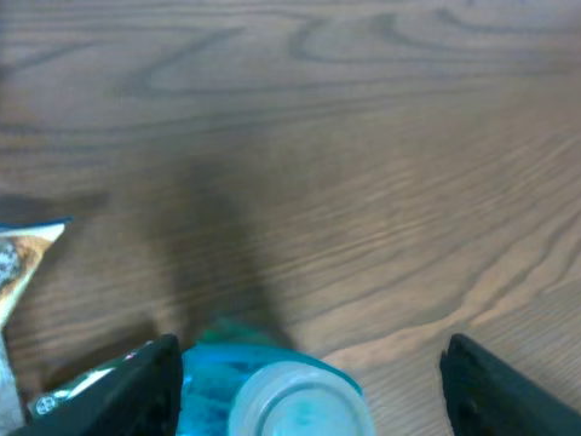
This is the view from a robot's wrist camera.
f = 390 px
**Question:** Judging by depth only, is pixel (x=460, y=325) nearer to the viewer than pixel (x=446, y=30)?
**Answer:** yes

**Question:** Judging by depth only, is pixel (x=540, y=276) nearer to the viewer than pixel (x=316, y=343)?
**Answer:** no

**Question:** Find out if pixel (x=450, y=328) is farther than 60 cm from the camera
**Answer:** no

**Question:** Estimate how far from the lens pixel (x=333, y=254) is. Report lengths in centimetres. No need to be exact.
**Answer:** 28 cm

